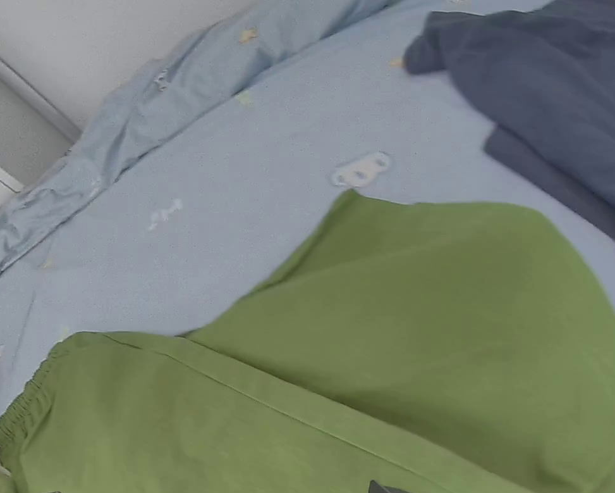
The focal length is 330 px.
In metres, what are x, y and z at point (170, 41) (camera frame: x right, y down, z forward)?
(-0.518, -0.921, 1.286)

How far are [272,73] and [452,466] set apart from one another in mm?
536

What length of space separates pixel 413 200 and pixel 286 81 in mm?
306

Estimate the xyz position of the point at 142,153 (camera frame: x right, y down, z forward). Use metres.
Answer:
(-0.271, -0.173, 0.524)

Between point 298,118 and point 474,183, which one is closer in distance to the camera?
point 474,183

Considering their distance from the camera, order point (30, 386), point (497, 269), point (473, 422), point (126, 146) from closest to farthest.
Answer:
point (473, 422) < point (497, 269) < point (30, 386) < point (126, 146)

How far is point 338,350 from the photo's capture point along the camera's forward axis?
15.7cm

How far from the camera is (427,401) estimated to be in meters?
0.133

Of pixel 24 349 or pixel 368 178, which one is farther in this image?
pixel 24 349

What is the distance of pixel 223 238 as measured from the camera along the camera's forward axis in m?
0.302

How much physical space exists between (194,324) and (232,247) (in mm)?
78

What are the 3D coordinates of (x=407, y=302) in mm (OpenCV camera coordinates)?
(47, 24, 154)

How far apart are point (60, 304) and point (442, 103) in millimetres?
510

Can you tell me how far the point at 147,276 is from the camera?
0.314 m

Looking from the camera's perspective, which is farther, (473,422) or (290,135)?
(290,135)

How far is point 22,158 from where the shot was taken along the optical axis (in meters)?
1.026

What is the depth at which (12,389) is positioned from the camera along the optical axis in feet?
0.958

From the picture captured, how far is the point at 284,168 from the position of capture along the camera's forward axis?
333 millimetres

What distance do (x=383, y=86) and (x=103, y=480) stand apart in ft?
1.413

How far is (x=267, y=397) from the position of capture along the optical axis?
148mm

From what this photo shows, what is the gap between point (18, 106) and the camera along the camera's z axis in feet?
3.646

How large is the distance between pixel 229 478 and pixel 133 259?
0.295 metres

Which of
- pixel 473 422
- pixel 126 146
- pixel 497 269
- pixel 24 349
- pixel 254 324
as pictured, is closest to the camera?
pixel 473 422
